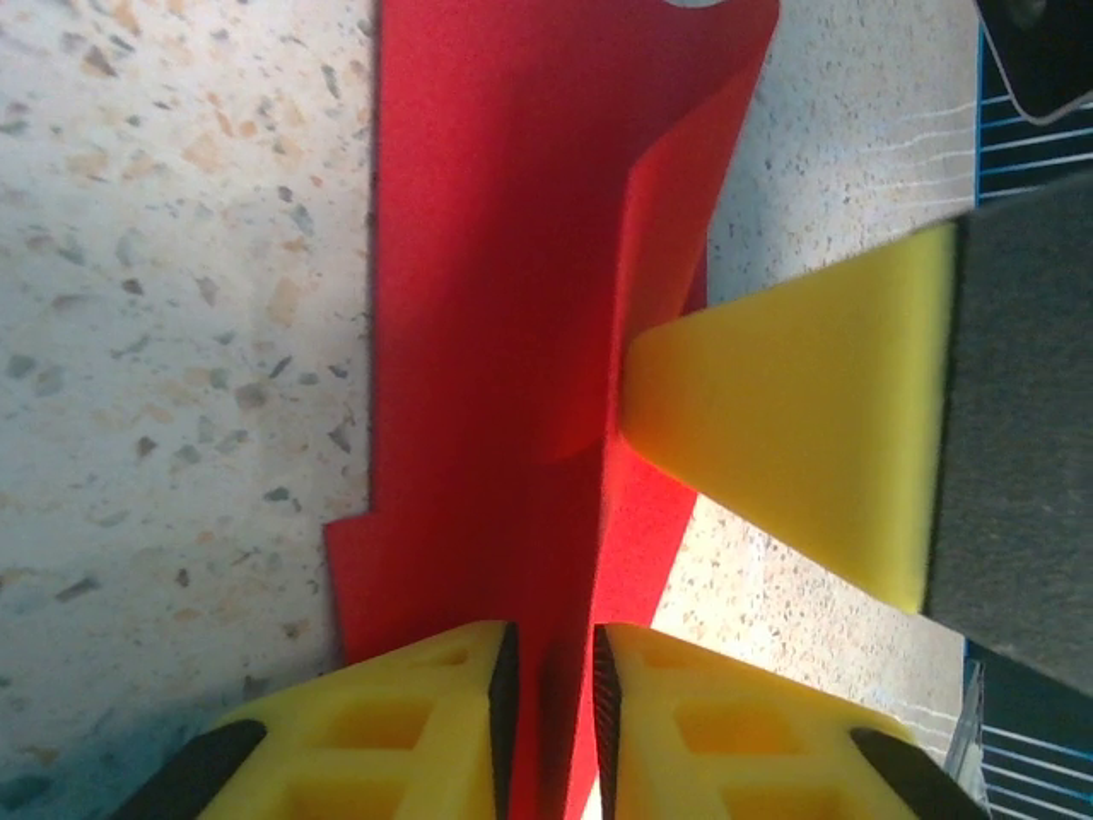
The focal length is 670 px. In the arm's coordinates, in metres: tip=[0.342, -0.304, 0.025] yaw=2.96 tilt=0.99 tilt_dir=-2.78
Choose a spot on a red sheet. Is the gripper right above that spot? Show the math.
Red sheet: pixel (559, 132)
Going straight down, the gripper lands at: (547, 650)
Offset right in the image ≈ 0.013 m
Offset up in the image ≈ 0.079 m
Image right, in the arm's axes = (cos(yaw), sin(yaw)) = (cos(2.96), sin(2.96)) = (-0.984, 0.181)
Image up, in the arm's axes = (-sin(yaw), cos(yaw)) = (-0.181, -0.984)
Move = offset right · image right + offset up · image up = 0.013 · (-0.984, 0.181) + 0.079 · (-0.181, -0.984) = (-0.027, -0.075) m
New position = tip + move = (0.342, -0.304) + (-0.027, -0.075) = (0.315, -0.379) m
Length of the move = √((-0.027)² + (-0.075)²) = 0.080 m
Lined up (within 0.02 m)? 0.080 ≥ 0.02, so no
